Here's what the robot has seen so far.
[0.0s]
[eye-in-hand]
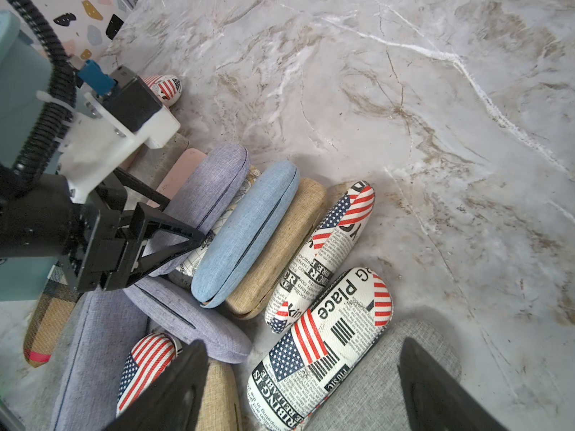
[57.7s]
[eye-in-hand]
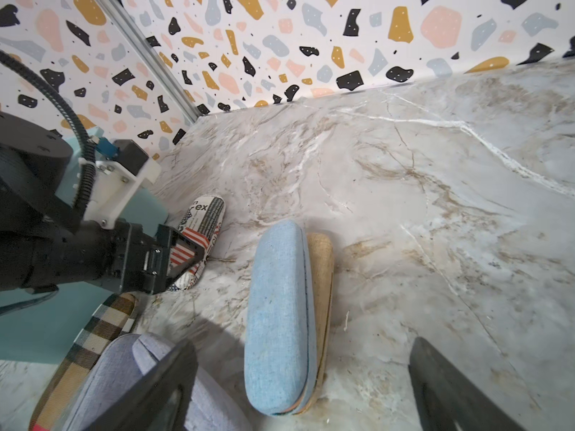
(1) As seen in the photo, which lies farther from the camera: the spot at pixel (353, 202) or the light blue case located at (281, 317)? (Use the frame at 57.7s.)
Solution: the spot at pixel (353, 202)
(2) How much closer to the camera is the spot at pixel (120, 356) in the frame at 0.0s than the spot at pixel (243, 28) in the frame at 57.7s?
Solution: 25.0 centimeters
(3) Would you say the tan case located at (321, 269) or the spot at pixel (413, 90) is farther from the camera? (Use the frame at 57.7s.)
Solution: the spot at pixel (413, 90)
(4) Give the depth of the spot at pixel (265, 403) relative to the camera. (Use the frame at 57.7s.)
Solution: 17.6 centimeters
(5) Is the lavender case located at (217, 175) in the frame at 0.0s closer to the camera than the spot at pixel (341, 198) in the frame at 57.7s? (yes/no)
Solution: yes
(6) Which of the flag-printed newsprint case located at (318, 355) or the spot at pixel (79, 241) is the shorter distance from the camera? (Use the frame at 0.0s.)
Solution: the spot at pixel (79, 241)
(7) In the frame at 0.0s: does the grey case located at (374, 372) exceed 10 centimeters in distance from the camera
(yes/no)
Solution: yes
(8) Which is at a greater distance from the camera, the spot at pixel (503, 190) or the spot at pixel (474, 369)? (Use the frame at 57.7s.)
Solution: the spot at pixel (503, 190)
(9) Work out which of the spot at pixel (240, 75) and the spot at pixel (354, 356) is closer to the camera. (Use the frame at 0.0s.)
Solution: the spot at pixel (354, 356)
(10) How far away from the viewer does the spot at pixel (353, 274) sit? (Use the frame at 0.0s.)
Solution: 22.4 centimeters
